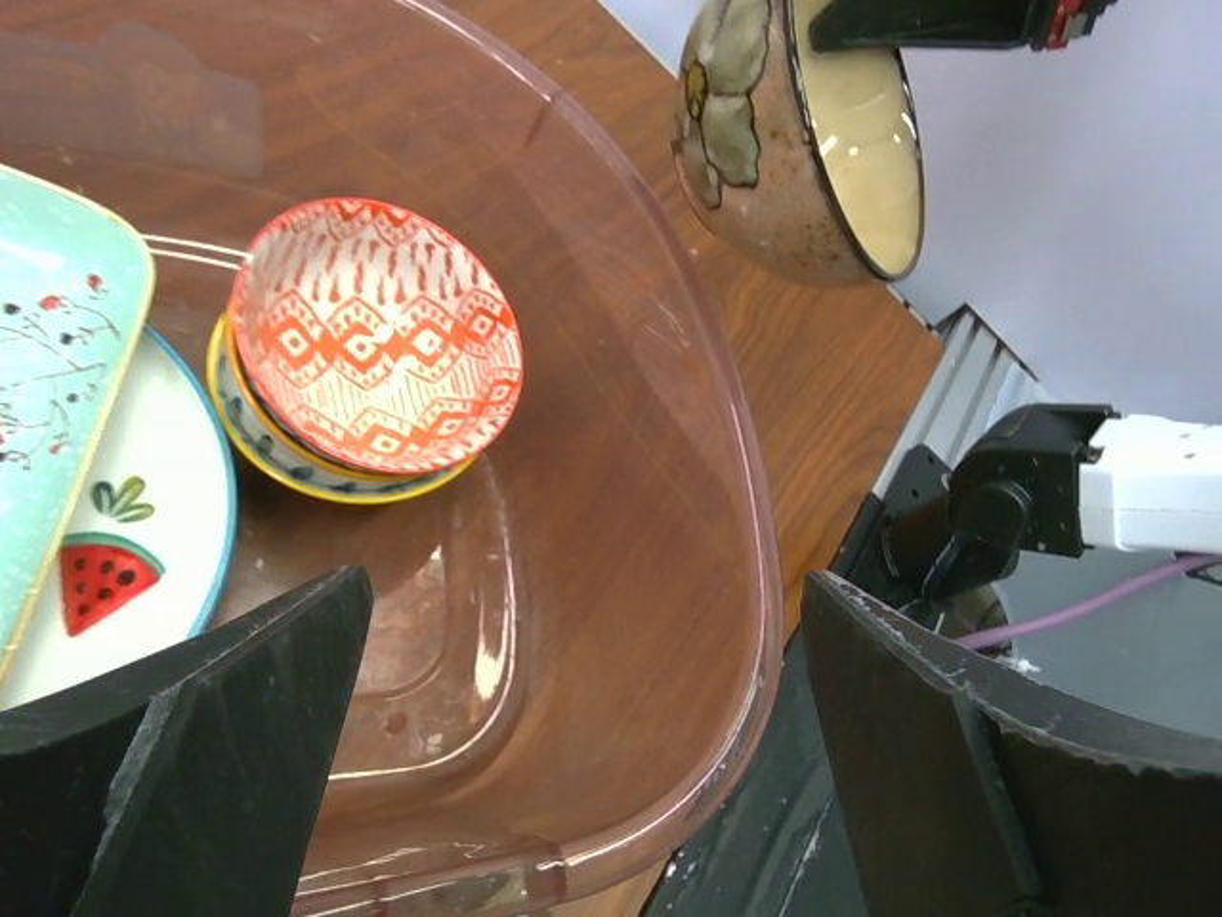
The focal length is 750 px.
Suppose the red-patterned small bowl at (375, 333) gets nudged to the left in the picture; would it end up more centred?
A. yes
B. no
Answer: B. no
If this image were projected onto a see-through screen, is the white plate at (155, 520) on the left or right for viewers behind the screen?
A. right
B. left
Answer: A. right
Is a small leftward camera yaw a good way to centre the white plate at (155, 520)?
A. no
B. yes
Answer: B. yes
